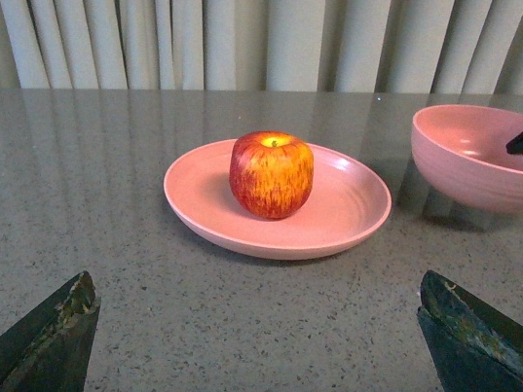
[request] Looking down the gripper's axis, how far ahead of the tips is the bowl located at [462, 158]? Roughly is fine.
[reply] Approximately 18 cm
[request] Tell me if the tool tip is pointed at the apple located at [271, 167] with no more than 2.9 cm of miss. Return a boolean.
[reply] False
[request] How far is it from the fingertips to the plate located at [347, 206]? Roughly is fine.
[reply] Approximately 27 cm
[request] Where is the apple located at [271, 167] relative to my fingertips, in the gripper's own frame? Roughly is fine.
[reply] 3 cm right / 6 cm down / 19 cm forward
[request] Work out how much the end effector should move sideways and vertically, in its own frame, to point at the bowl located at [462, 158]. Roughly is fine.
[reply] 17 cm right / 5 cm down
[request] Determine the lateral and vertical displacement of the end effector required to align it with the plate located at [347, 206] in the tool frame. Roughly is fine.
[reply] 11 cm right / 11 cm down
